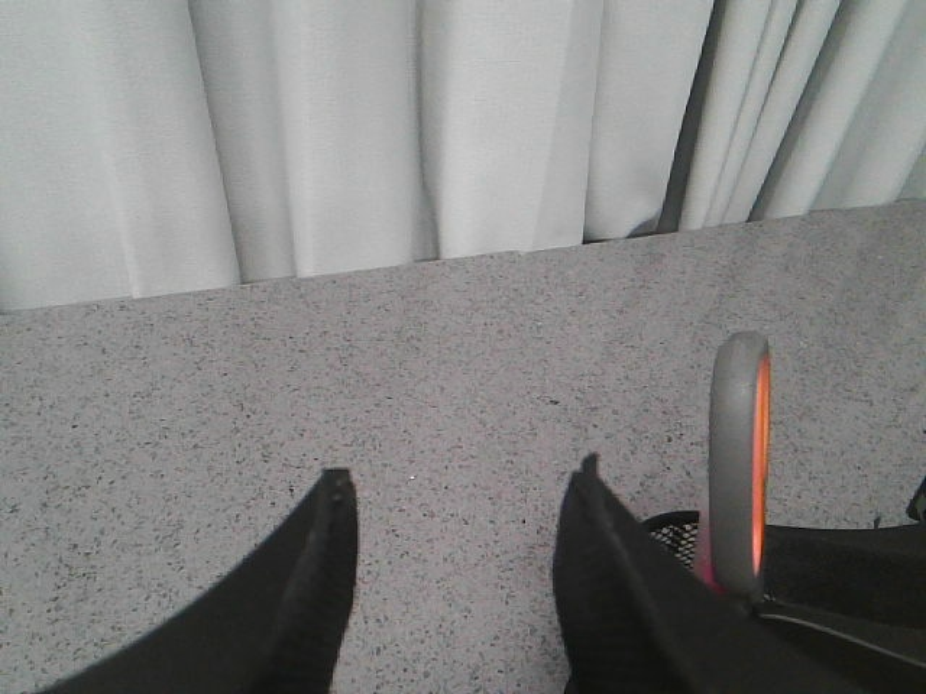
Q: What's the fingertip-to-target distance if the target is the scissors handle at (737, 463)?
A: 0.056 m
